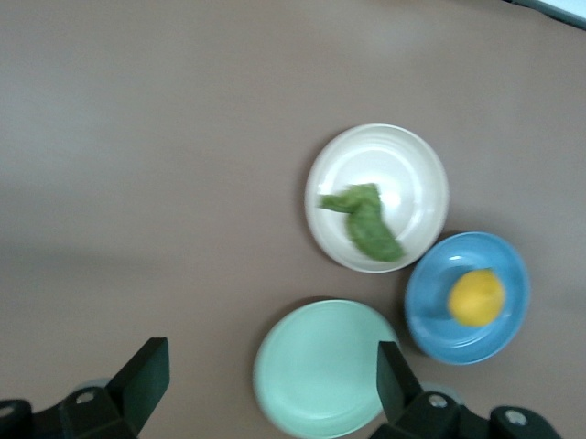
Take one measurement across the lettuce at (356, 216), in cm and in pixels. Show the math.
Physical size ≈ 10.5 cm
Edge pixels: (345, 189), (375, 259)
Size in pixels = sqrt((375 - 345)^2 + (259 - 189)^2) = 76 px
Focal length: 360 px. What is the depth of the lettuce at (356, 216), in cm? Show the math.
Depth = focal length * physical size / size in pixels = 360 * 10.5 / 76 = 49.7 cm
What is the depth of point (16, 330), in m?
0.418
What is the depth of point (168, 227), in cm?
44.4
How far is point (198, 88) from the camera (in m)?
0.437
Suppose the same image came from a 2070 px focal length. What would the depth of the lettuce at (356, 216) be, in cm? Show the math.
Depth = focal length * physical size / size in pixels = 2070 * 10.5 / 76 = 286.0 cm
